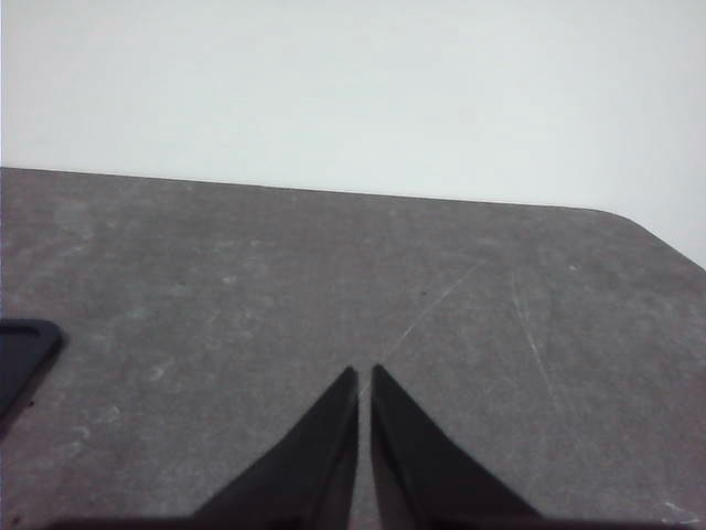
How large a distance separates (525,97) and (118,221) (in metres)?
0.562

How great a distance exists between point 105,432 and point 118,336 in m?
0.099

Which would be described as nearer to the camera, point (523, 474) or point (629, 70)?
point (523, 474)

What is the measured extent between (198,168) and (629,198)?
0.669 m

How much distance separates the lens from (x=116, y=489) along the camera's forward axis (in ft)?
0.872

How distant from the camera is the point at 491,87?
27.63 inches

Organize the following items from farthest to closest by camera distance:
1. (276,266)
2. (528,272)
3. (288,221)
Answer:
(288,221), (528,272), (276,266)

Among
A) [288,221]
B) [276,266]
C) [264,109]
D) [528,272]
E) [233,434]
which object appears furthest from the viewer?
[264,109]

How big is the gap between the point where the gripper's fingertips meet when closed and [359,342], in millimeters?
290

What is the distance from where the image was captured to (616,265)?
2.042 ft

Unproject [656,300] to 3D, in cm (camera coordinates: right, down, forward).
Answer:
(32.4, 4.1, 54.9)

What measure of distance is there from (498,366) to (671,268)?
1.215ft

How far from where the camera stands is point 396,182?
75.4cm

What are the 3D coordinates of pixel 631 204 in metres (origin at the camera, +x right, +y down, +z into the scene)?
(0.435, -0.095, 0.808)

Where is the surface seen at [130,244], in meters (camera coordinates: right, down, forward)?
(-0.239, -0.020, 0.517)

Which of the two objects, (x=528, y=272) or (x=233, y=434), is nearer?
(x=233, y=434)

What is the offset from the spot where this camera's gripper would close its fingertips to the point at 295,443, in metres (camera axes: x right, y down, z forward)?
(-0.012, 0.001, -0.038)

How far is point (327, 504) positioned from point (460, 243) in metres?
0.564

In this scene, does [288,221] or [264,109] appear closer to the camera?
[288,221]

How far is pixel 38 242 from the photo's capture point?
497 millimetres

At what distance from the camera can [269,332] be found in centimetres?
40.9

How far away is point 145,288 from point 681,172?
2.604 ft

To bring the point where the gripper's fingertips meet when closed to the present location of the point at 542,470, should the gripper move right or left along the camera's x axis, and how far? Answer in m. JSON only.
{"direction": "right", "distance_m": 0.112}

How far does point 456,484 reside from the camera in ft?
0.240

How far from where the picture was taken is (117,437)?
0.297 meters

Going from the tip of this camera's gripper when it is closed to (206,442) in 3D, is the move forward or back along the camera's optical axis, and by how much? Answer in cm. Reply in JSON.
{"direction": "forward", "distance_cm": 17.8}

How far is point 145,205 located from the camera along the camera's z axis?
612 mm
